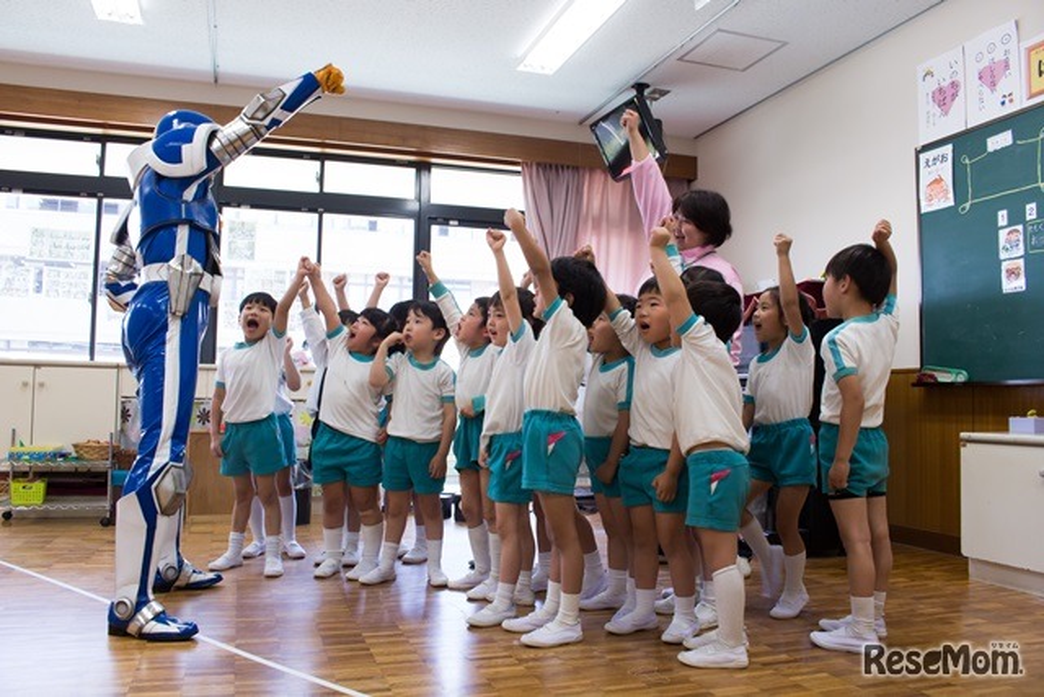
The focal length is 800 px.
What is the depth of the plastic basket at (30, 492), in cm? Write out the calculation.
Opposite edges: (9, 492), (46, 492)
Actual size ~ 21.2 cm
Size in pixels = 46 - 9 = 37 px
Depth = focal length * actual size / size in pixels = 800 * 21.2 / 37 = 458.4 cm
